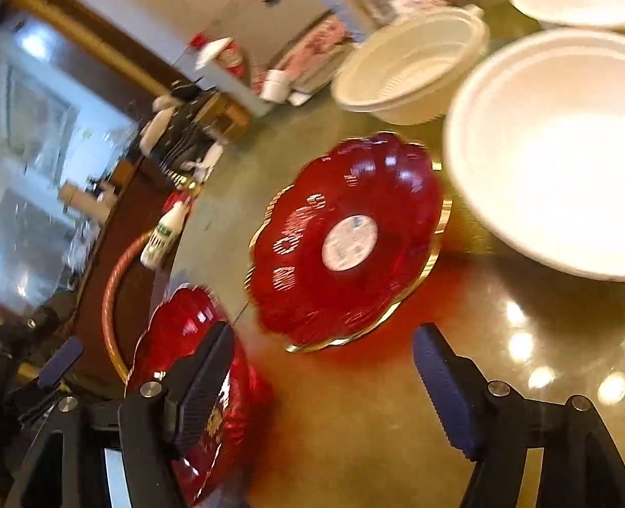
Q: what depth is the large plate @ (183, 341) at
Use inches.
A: Depth: 11.4 inches.
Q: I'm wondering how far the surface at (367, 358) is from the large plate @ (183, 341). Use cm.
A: 18.6 centimetres or so.
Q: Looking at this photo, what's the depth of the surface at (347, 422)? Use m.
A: That's 0.199 metres.
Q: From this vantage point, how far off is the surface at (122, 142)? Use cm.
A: Its depth is about 123.3 centimetres.
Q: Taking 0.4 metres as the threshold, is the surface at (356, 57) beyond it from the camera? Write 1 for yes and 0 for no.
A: 0
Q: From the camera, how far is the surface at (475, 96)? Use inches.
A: 5.4 inches or so.
